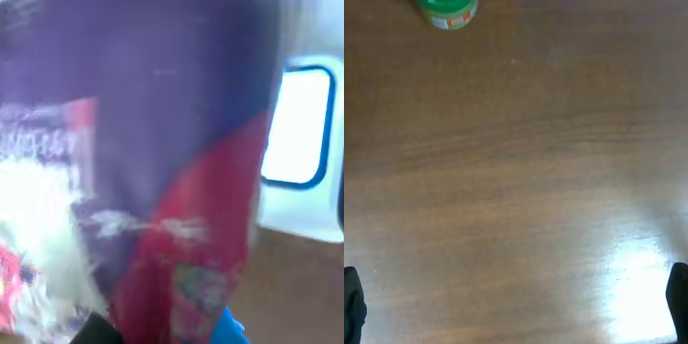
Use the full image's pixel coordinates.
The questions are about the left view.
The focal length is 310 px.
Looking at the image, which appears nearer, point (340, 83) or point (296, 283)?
point (340, 83)

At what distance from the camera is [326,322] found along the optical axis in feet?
0.77

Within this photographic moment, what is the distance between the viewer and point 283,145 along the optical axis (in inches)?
9.22

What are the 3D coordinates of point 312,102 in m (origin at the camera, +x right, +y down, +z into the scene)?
(0.101, -0.050, 0.228)

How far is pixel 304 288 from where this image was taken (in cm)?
25.2

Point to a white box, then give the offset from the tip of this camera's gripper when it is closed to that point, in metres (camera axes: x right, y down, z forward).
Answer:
(302, 134), offset (0.098, -0.062, 0.132)

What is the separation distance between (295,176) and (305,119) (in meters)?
0.04

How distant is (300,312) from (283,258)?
4.3cm

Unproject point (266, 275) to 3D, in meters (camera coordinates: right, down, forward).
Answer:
(0.082, 0.090, 0.274)

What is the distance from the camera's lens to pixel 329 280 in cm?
24.3

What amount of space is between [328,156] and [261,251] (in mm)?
112

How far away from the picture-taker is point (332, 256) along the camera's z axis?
0.812ft

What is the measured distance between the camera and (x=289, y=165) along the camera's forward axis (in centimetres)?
22.7

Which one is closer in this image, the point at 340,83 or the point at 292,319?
the point at 340,83

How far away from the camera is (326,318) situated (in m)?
0.23

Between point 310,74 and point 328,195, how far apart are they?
0.09 m

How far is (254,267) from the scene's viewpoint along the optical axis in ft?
0.93
